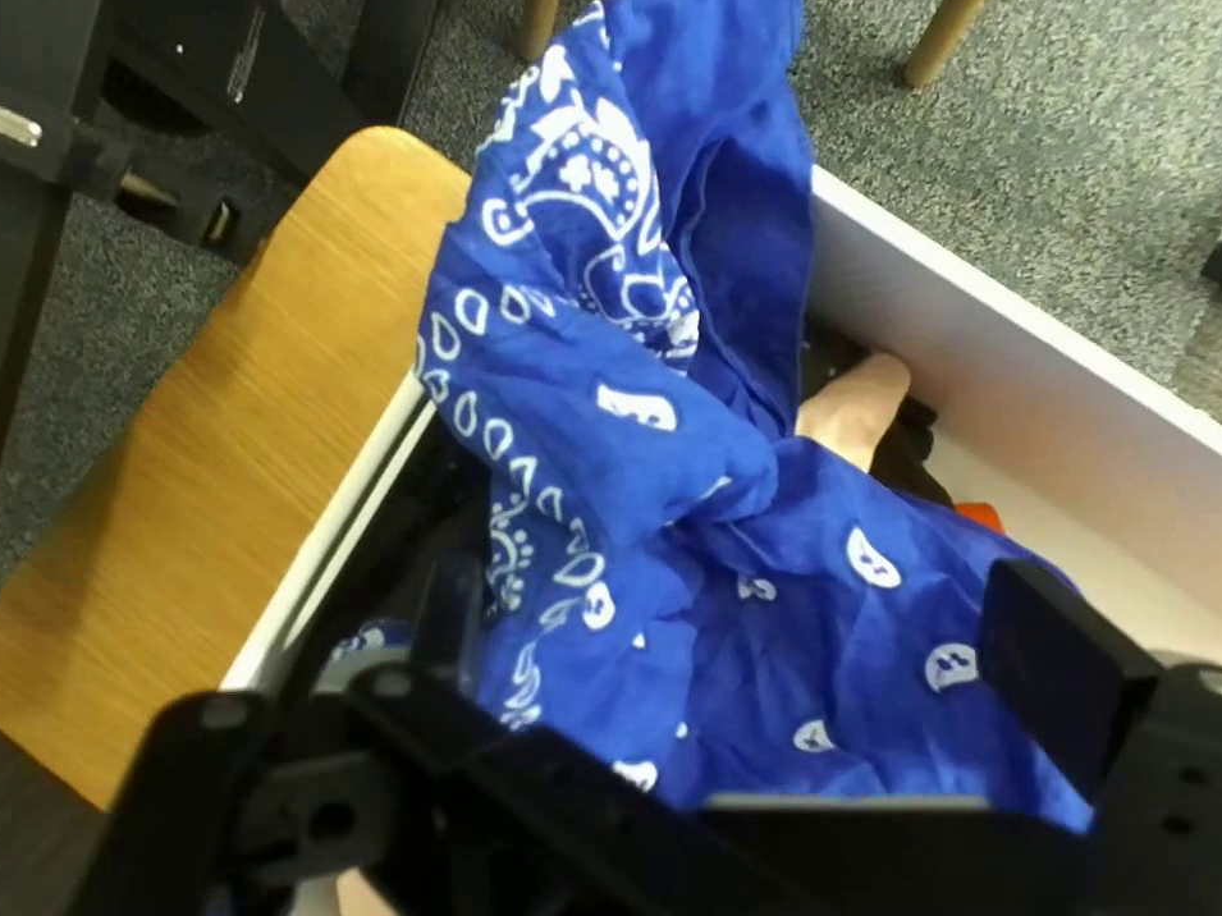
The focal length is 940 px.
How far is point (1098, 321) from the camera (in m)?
1.07
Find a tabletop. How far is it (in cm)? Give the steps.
Location: (234, 468)
Edge pixels: (21, 749), (465, 173)
Size in the image = √((465 - 21)² + (749 - 173)²) = 727 px
True size ≈ 31.2 cm
Distance = focal length × true size / size in the image = 940 × 31.2 / 727 = 40.3 cm
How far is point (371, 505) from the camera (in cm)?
29.7
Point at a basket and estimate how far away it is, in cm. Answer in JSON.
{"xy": [1029, 392], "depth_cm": 29.0}
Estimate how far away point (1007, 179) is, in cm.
105.8
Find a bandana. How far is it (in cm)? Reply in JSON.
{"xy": [759, 545], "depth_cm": 25.6}
